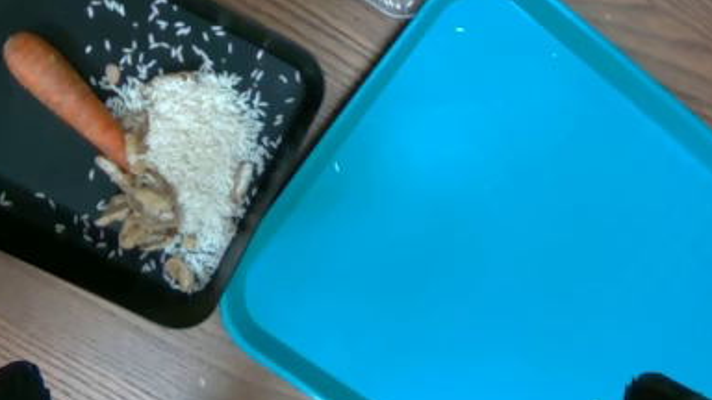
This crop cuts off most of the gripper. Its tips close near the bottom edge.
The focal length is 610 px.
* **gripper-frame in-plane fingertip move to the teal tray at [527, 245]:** 130 millimeters right, 147 millimeters down
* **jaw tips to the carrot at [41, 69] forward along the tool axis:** 267 millimeters
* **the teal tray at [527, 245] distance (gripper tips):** 342 millimeters
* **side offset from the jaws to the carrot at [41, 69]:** 170 millimeters left
